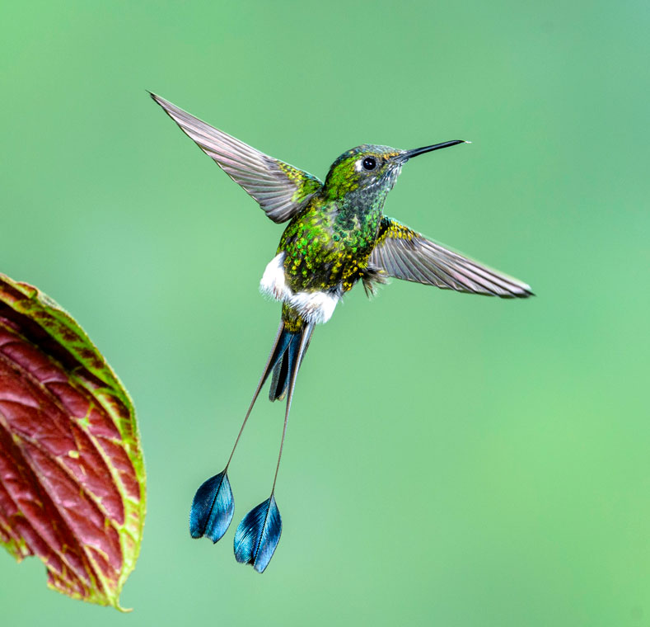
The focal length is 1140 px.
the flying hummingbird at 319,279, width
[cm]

approximately 10.3 cm

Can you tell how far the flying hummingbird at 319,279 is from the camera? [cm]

approximately 27.9 cm

